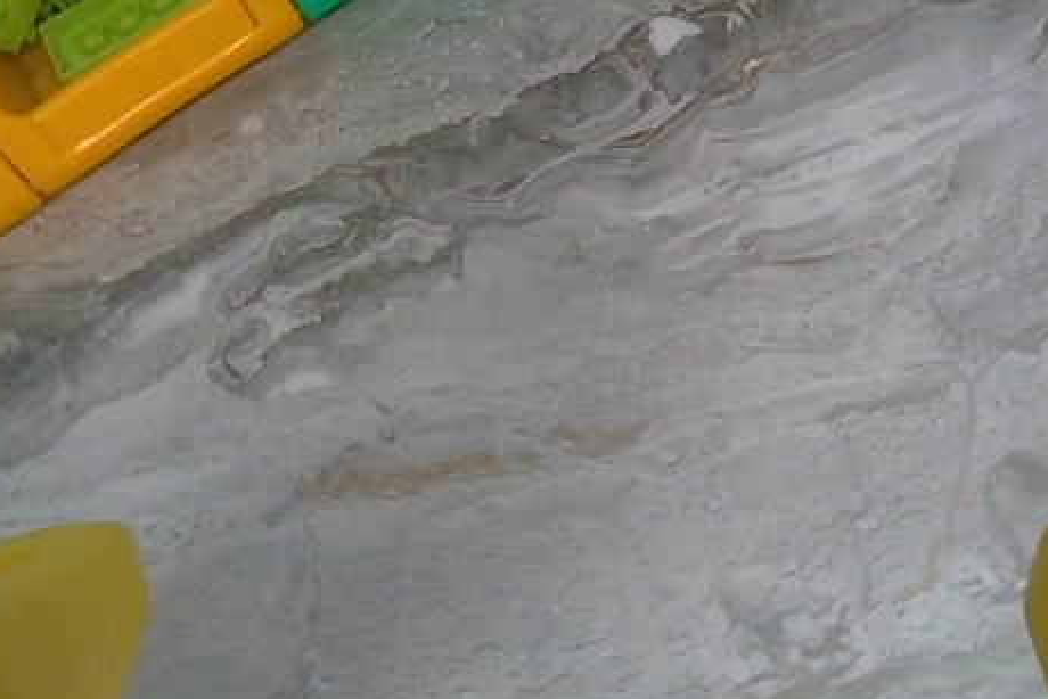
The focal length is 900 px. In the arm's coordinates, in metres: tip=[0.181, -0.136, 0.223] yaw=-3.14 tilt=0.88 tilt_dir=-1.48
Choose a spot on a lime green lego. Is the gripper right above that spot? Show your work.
Lime green lego: at (99, 26)
Where the gripper would land: (650, 621)
Offset right in the image ≈ -0.212 m
Offset up in the image ≈ 0.217 m
Image right, in the arm's axes = (cos(yaw), sin(yaw)) = (cos(-3.14), sin(-3.14)) = (-1.000, -0.002)
Image up, in the arm's axes = (-sin(yaw), cos(yaw)) = (0.002, -1.000)
Move = offset right · image right + offset up · image up = -0.212 · (-1.000, -0.002) + 0.217 · (0.002, -1.000) = (0.212, -0.217) m
Goal = tip + move = (0.181, -0.136) + (0.212, -0.217) = (0.393, -0.353) m
Length of the move = √(0.212² + (-0.217)²) = 0.303 m
Lined up (within 0.02 m)? 0.303 ≥ 0.02, so no
